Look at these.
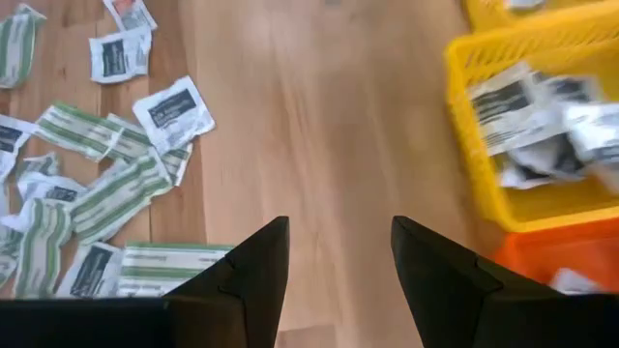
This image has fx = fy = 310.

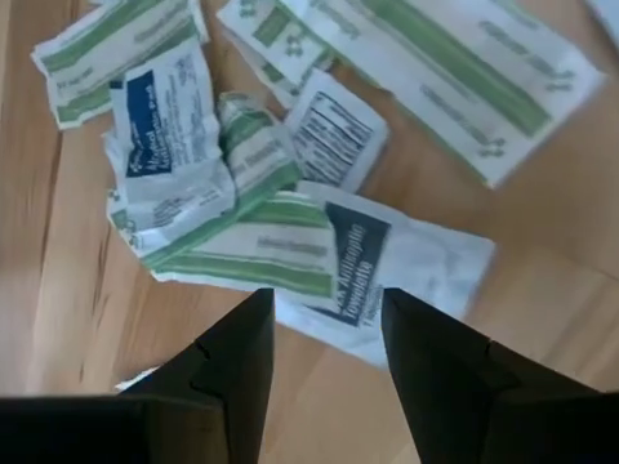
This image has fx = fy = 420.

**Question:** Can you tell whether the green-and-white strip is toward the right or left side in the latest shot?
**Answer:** right

